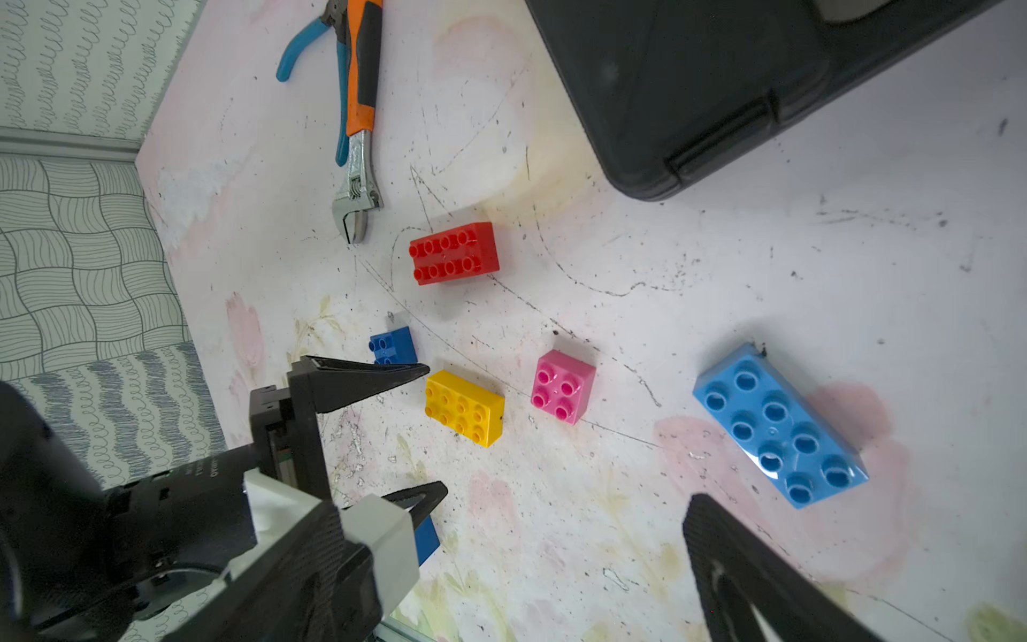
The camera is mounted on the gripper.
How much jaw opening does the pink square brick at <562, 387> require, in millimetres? About 35 mm.
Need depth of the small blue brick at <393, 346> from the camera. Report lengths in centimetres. About 30.5 cm.
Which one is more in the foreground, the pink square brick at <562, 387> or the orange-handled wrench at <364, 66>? The pink square brick.
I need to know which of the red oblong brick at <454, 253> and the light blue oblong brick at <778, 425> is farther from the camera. The red oblong brick.
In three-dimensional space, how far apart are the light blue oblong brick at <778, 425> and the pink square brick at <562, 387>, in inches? About 4.1 in.
